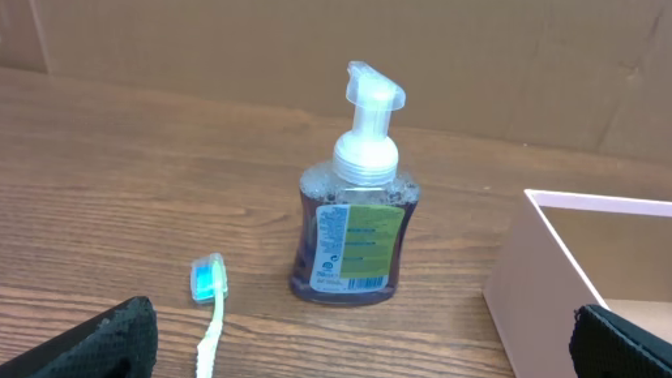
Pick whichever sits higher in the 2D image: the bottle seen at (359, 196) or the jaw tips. The bottle seen at (359, 196).
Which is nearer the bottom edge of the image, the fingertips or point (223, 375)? Point (223, 375).
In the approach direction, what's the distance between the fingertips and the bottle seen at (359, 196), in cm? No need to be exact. ~16 cm.
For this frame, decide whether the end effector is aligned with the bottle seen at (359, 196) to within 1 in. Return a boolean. False
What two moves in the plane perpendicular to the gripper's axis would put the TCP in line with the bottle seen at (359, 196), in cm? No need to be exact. 1 cm to the left and 6 cm down.
